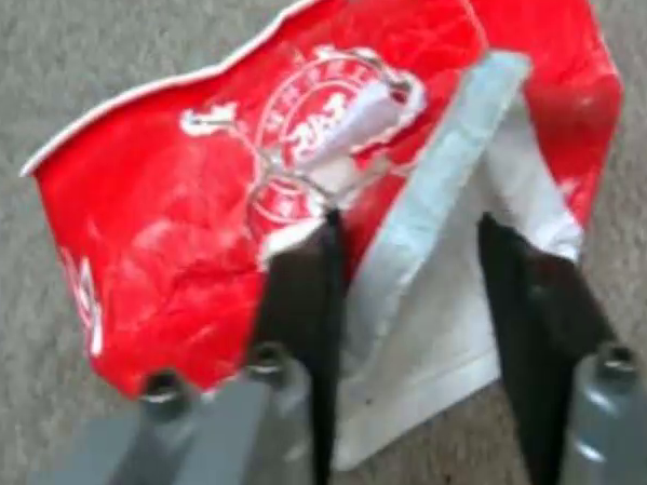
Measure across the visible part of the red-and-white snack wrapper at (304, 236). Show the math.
True size ≈ 14.0 cm
Edge pixels: (95, 368), (605, 48)
Size in the image = √((605 − 95)² + (368 − 48)²) = 602 px
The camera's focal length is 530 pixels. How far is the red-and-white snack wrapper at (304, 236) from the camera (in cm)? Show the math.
Distance = focal length × true size / size in the image = 530 × 14.0 / 602 = 12.3 cm
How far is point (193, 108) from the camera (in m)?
0.141
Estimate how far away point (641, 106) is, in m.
0.153
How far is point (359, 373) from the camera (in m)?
0.122
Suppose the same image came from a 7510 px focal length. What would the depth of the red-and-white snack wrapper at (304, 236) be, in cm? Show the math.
Distance = focal length × true size / size in the image = 7510 × 14.0 / 602 = 174.7 cm
